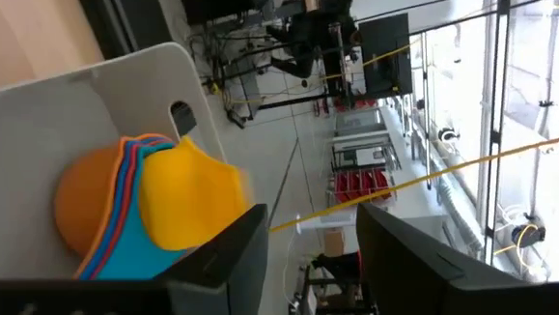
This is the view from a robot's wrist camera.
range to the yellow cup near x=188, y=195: 18 centimetres
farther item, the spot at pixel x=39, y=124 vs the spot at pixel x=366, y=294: the spot at pixel x=366, y=294
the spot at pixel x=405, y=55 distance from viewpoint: 232 centimetres
